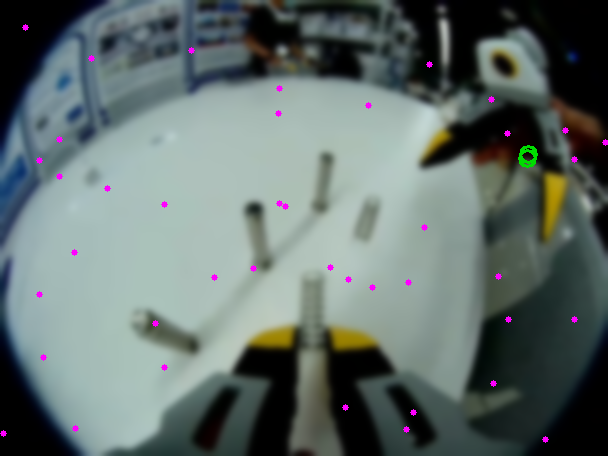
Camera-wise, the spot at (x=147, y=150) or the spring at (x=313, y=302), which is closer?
spring at (x=313, y=302)

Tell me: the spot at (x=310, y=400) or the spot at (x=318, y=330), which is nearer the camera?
spot at (x=310, y=400)

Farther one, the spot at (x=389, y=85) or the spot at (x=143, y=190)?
spot at (x=389, y=85)

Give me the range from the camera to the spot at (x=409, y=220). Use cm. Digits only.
20.3

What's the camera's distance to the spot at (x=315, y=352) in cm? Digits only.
11.4

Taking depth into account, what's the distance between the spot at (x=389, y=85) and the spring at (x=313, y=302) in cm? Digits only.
363.4

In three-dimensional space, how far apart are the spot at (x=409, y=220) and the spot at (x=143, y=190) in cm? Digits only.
34.0

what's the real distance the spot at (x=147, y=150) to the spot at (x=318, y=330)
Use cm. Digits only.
43.3

